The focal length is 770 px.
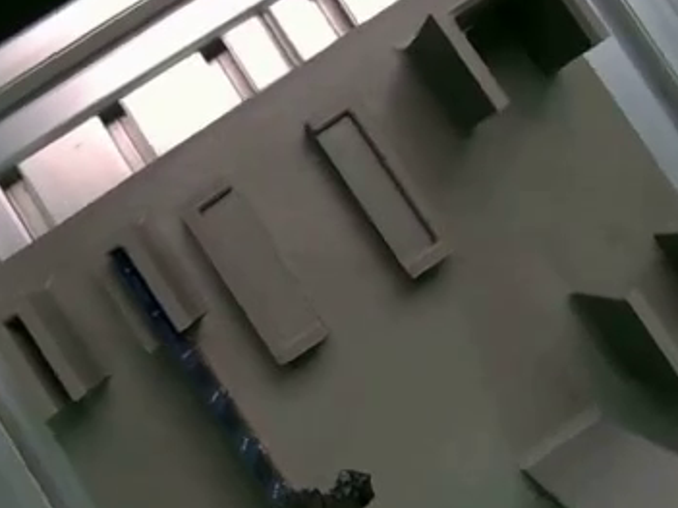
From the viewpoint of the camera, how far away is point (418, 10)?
0.245 meters

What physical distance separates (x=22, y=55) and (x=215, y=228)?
3.45 inches

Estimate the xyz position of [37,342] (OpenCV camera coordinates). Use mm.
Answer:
(-87, 26, 215)

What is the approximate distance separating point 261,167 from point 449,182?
5.9cm

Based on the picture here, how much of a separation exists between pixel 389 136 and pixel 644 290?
9.4 centimetres

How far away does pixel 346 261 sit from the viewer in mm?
244

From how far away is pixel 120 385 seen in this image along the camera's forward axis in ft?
0.787

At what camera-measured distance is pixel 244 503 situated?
0.799ft

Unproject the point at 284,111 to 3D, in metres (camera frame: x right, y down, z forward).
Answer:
(-0.017, -0.046, 0.242)

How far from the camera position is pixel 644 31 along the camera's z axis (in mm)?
257

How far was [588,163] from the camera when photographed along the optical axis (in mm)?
249

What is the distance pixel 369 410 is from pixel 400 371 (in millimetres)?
16

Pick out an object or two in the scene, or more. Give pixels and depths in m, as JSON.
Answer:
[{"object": "ram", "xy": [205, 387], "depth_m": 0.236}]

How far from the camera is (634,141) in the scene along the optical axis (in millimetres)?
250

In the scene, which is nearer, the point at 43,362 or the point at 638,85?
the point at 43,362

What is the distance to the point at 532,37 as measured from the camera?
0.238 m

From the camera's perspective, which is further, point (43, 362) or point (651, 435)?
point (651, 435)

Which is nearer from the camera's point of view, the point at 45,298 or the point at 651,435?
the point at 45,298
